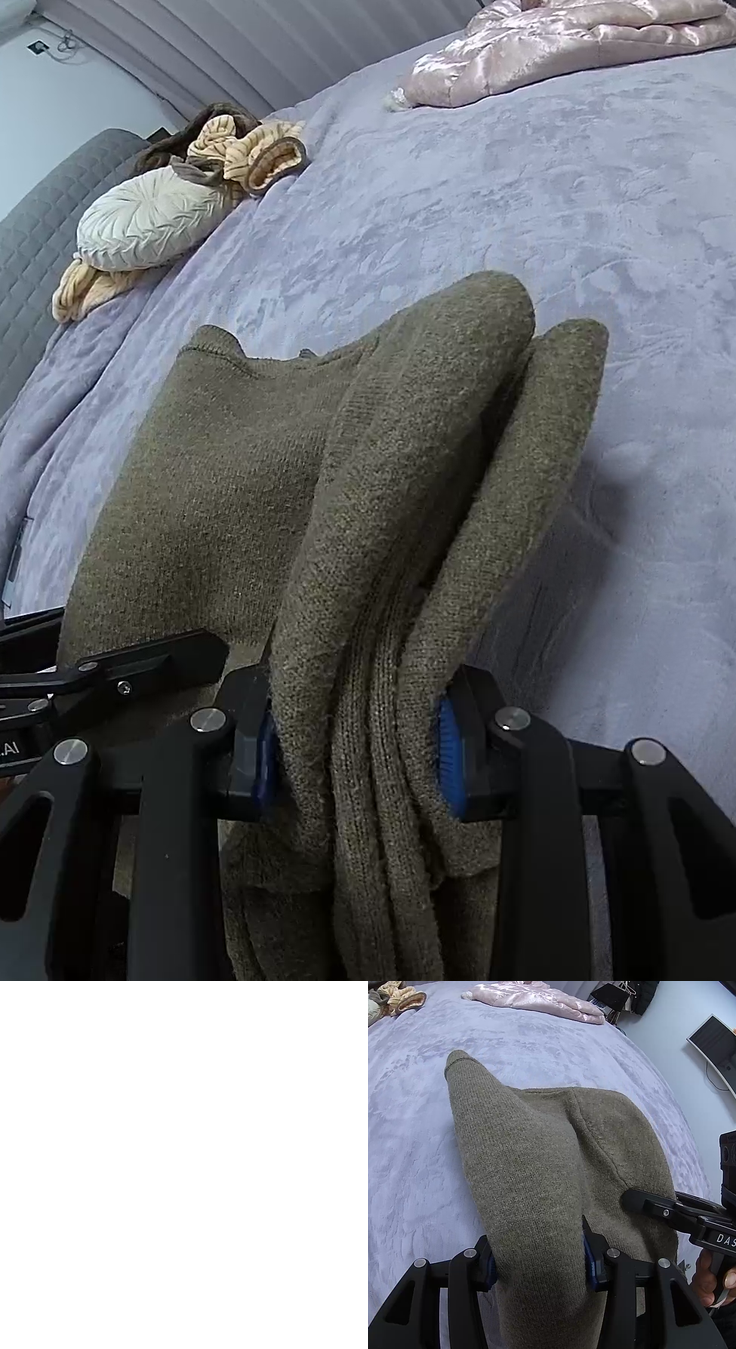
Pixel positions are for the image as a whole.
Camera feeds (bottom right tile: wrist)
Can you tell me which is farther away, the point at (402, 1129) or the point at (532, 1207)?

point at (402, 1129)

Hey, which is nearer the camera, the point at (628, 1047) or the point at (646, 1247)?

point at (646, 1247)

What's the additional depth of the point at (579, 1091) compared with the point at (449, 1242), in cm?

4.6

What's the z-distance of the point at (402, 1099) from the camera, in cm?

17.6

